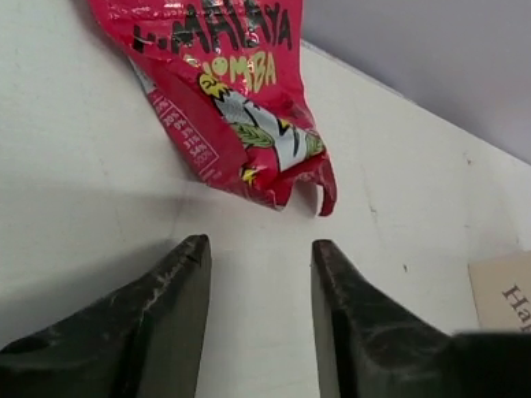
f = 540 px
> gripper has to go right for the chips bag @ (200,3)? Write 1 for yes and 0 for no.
0
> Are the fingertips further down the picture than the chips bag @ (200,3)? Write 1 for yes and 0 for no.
1
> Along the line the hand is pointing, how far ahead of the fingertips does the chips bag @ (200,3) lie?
6.0 centimeters
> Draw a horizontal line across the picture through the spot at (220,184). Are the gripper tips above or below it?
below
